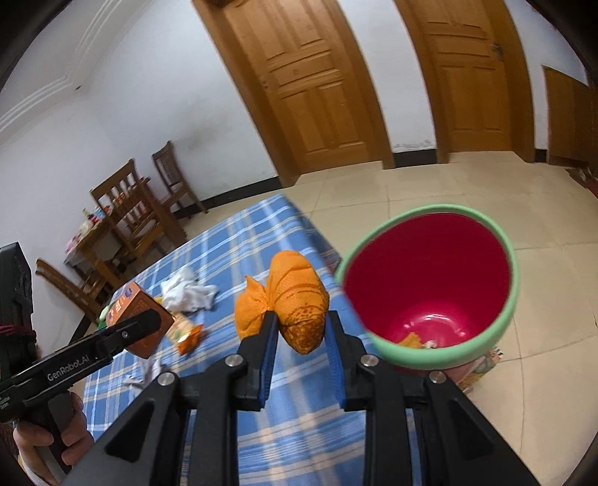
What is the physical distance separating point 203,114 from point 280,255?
82.80 inches

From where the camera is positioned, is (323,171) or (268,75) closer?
(268,75)

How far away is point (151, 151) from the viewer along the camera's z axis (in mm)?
1957

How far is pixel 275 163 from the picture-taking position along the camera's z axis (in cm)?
182.1

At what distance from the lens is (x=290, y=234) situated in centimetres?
35.5

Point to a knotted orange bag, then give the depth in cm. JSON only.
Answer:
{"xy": [291, 298], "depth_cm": 11.6}

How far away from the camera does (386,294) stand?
40.2 centimetres

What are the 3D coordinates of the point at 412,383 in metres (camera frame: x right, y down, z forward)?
(0.040, 0.044, 0.066)

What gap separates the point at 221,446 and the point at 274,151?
6.395 feet

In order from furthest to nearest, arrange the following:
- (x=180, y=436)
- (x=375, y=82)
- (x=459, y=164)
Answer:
1. (x=459, y=164)
2. (x=375, y=82)
3. (x=180, y=436)

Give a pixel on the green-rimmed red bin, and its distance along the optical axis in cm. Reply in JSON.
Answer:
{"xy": [433, 284], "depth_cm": 38.8}

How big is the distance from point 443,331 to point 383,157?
4.950 ft

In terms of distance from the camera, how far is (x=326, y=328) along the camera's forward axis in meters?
0.110

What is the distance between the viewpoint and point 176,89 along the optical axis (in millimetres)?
1416

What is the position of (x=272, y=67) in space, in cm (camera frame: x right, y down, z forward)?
(-22.2, -155.9, 136.8)

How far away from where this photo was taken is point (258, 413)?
16.9cm

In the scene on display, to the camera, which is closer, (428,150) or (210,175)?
(428,150)

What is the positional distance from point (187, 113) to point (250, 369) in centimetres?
228.2

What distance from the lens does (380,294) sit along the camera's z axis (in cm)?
39.1
